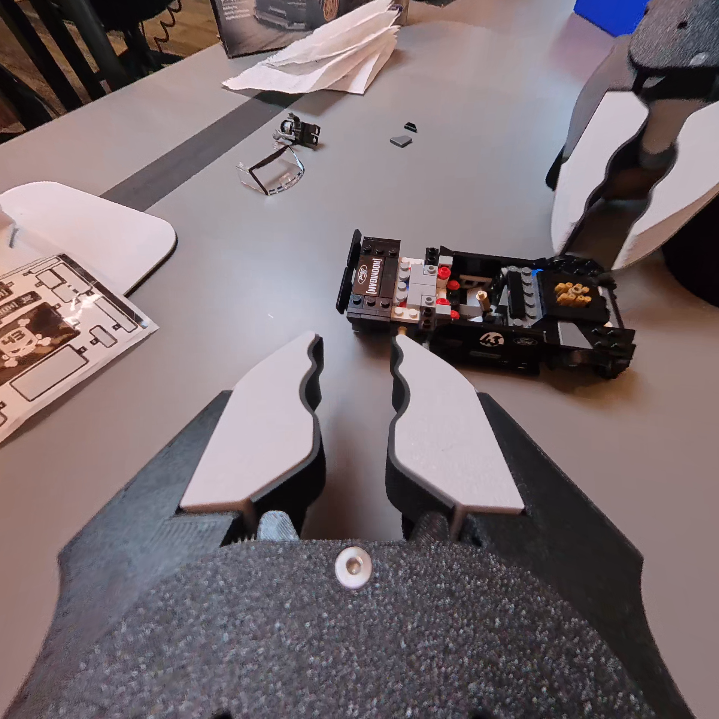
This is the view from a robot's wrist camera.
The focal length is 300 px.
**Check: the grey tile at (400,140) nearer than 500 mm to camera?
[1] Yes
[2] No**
1

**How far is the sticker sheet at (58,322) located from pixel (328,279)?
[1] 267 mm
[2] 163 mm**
2

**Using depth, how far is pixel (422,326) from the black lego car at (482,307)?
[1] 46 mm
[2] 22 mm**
1

